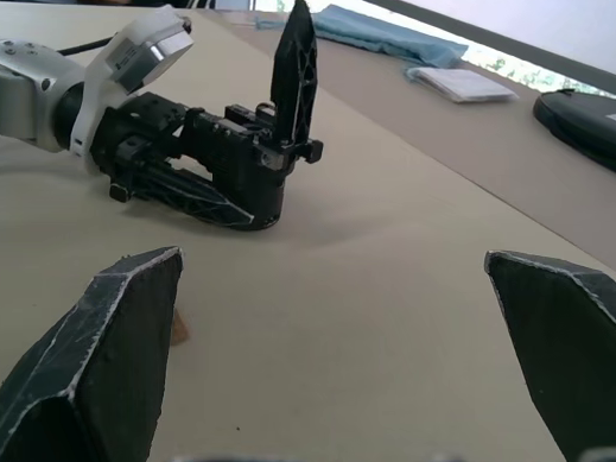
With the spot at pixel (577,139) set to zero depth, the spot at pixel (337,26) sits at 22.1 cm.
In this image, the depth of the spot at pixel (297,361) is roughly 22.1 cm.
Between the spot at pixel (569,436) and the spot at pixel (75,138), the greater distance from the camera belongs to the spot at pixel (75,138).
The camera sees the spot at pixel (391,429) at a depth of 20.0 cm.
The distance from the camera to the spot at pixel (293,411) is 19.9 cm.
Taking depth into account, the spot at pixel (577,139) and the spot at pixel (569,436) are 56.1 cm apart.
